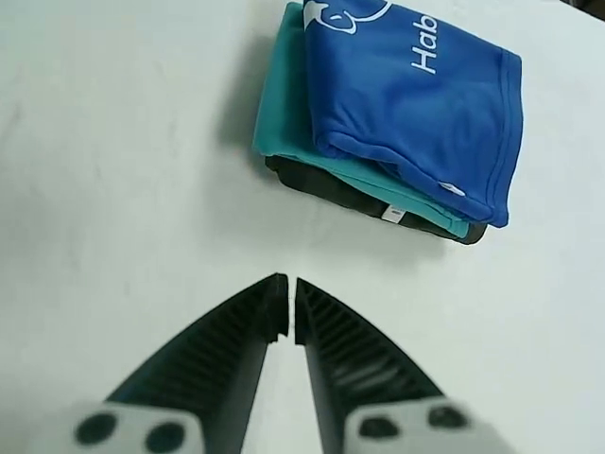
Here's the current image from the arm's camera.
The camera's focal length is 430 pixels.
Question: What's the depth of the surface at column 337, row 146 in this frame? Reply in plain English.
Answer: Along the camera's viewing axis, the surface at column 337, row 146 is 22.8 cm out.

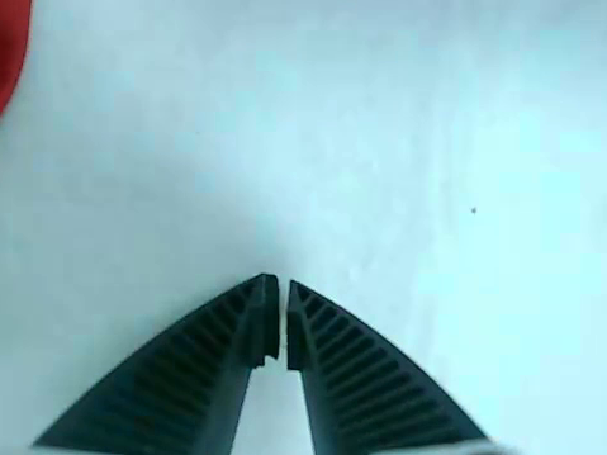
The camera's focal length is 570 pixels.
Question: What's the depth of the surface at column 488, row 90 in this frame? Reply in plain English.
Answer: Along the camera's viewing axis, the surface at column 488, row 90 is 11.7 cm out.

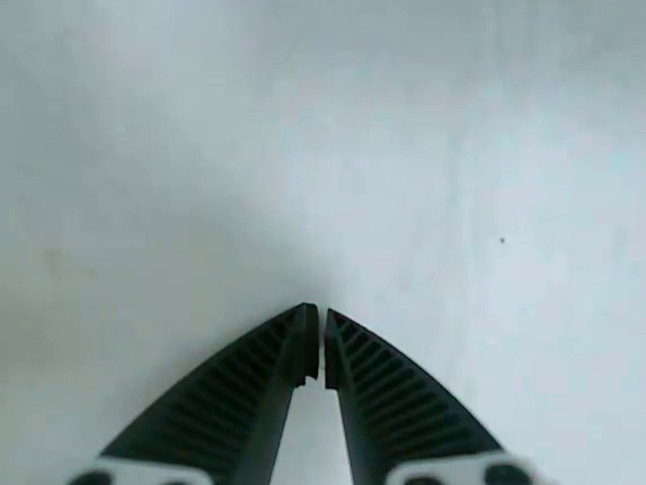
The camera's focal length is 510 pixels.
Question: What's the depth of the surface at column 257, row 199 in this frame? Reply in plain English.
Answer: Along the camera's viewing axis, the surface at column 257, row 199 is 11.5 cm out.

